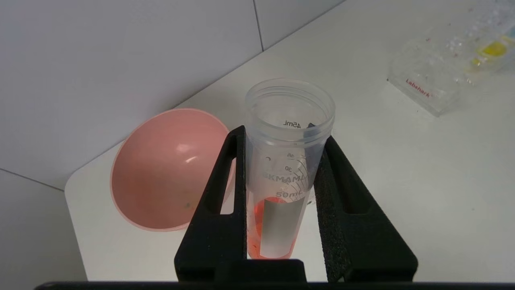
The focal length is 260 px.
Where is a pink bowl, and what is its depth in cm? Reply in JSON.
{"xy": [167, 156], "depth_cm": 35.9}
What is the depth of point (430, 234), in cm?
28.8
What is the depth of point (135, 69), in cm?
34.2
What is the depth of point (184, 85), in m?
0.411
